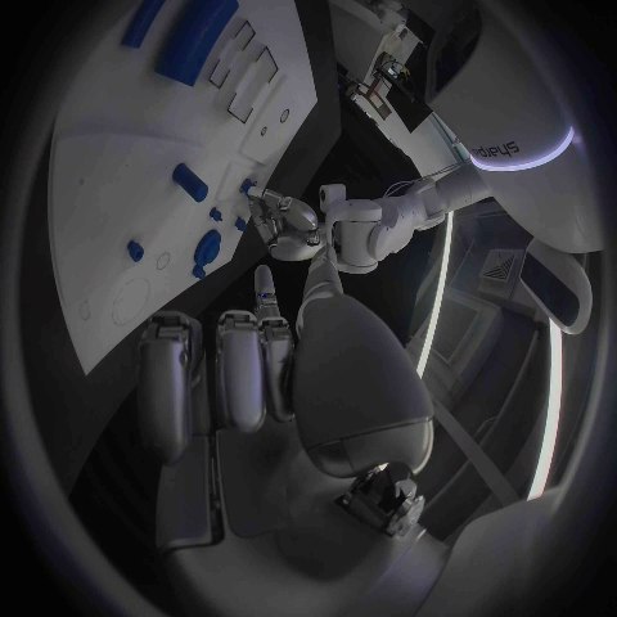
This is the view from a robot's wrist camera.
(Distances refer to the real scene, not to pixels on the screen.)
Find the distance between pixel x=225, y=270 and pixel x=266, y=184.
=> The distance is about 22.4 cm.
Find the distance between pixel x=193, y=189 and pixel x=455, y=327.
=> The distance is about 267.9 cm.
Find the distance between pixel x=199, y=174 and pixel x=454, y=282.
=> The distance is about 301.9 cm.
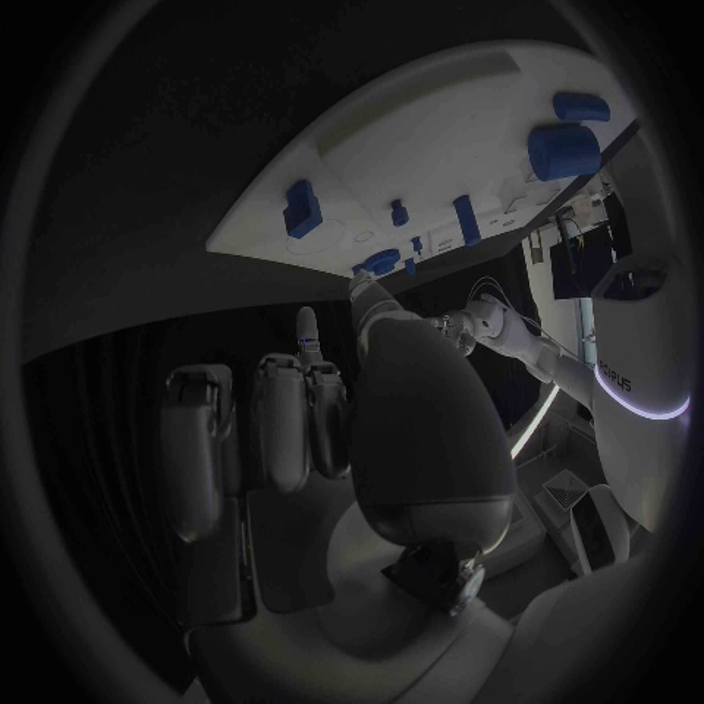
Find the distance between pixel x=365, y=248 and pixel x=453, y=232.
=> The distance is about 15.3 cm.
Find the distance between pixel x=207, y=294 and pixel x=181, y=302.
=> The distance is about 4.1 cm.
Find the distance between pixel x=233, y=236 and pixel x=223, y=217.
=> The distance is about 1.9 cm.
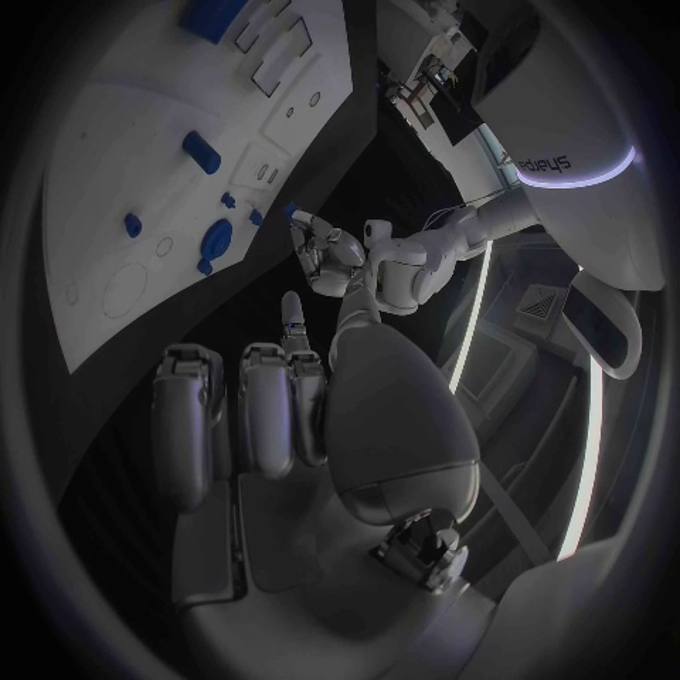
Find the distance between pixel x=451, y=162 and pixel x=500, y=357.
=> The distance is about 244.2 cm.
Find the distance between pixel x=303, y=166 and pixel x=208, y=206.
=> The distance is about 24.9 cm.
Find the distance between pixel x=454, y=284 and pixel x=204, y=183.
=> The distance is about 166.7 cm.
